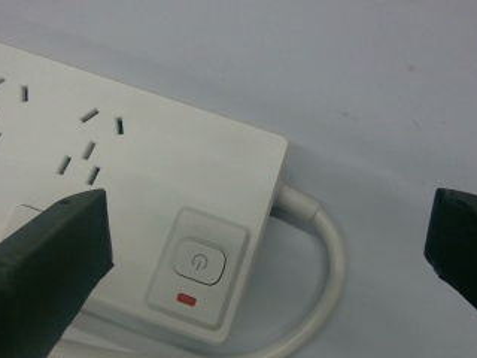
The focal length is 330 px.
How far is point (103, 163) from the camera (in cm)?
12.9
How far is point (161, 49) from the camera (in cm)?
17.4
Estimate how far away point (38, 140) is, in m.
0.131
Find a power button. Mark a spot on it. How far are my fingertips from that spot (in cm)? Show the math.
Where the fingertips would meet: pixel (262, 197), depth ≈ 11.2 cm
Power button: pixel (200, 260), depth ≈ 11.8 cm
Ahead = object depth - fingertip depth = 11.8 - 11.2 = 0.6 cm
Right of the fingertips ≈ -2.2 cm
Down from the fingertips ≈ 2.3 cm
Straight-line distance = √(ahead² + right² + down²) = √(0.6² + (-2.2)² + 2.3²) = 3.2 cm
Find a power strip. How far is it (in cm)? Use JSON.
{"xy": [40, 132], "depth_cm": 13.2}
